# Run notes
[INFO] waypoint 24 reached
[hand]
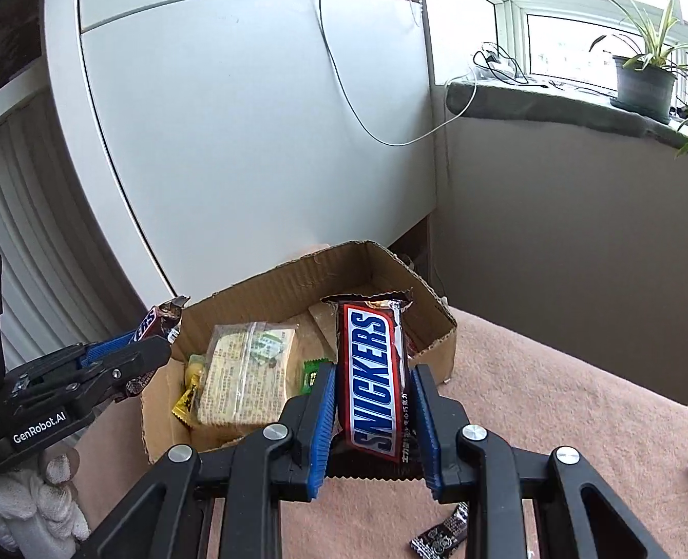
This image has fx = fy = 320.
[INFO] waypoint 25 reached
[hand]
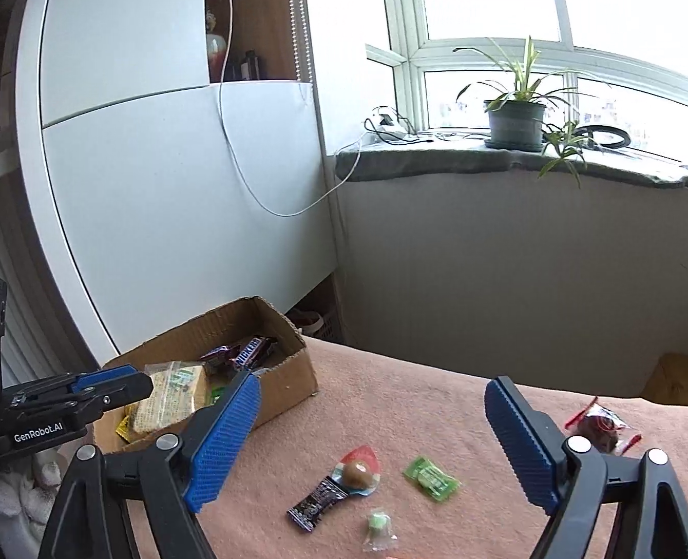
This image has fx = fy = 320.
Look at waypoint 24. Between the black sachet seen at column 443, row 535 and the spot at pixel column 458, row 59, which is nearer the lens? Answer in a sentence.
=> The nearer to the camera, of the spot at pixel column 458, row 59 and the black sachet seen at column 443, row 535, is the black sachet seen at column 443, row 535.
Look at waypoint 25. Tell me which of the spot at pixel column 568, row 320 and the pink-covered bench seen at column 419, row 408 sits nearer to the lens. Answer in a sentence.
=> Of the two, the spot at pixel column 568, row 320 and the pink-covered bench seen at column 419, row 408, the one nearest the camera is the pink-covered bench seen at column 419, row 408.
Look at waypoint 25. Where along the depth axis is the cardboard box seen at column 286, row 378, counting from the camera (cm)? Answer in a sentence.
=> The camera is separated from the cardboard box seen at column 286, row 378 by 29.9 cm.
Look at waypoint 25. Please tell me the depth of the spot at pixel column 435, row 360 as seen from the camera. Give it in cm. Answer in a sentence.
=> The image puts the spot at pixel column 435, row 360 at a depth of 88.1 cm.
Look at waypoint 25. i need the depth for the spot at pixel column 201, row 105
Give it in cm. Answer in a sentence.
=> Seen from the camera, the spot at pixel column 201, row 105 lies at a depth of 45.4 cm.
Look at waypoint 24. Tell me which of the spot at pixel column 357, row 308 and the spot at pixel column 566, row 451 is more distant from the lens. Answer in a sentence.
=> Between the spot at pixel column 357, row 308 and the spot at pixel column 566, row 451, the object deeper in the scene is the spot at pixel column 357, row 308.
